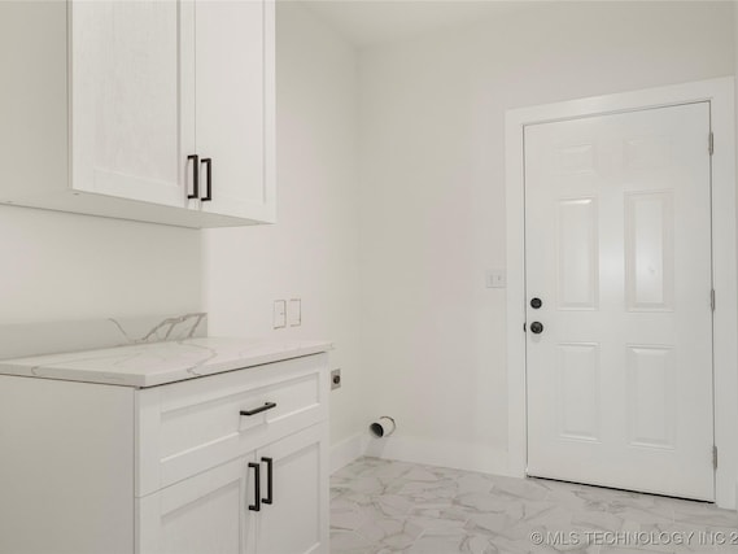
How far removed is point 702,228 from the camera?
269 cm

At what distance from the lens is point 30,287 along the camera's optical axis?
1.57m

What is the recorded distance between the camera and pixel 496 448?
3109 millimetres

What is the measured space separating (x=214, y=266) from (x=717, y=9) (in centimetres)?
259

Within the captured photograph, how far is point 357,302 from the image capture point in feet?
11.4

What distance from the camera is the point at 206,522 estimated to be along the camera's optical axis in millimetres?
1378

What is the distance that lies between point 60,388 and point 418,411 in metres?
2.33

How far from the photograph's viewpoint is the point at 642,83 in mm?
2814

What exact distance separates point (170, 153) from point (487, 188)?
1991mm

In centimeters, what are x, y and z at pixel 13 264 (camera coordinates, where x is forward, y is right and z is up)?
(153, -98, 4)

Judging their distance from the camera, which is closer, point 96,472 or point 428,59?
point 96,472

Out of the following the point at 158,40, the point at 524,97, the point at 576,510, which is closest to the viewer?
the point at 158,40

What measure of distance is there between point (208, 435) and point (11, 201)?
32.2 inches

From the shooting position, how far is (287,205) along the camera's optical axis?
2.82 metres

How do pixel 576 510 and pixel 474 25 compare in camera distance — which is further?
pixel 474 25

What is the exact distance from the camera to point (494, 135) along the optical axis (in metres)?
3.12

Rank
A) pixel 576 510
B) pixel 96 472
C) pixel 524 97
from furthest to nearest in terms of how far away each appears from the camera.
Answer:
pixel 524 97 > pixel 576 510 > pixel 96 472

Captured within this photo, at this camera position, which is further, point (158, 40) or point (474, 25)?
point (474, 25)

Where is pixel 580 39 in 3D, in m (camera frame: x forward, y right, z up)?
(2.95, 1.09, 1.23)

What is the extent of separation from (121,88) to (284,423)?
3.35 feet

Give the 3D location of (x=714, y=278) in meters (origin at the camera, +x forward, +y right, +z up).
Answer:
(2.66, 1.60, -0.01)

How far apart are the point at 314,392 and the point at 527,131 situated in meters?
1.97

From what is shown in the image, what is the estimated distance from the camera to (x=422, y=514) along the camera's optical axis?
2.54 meters
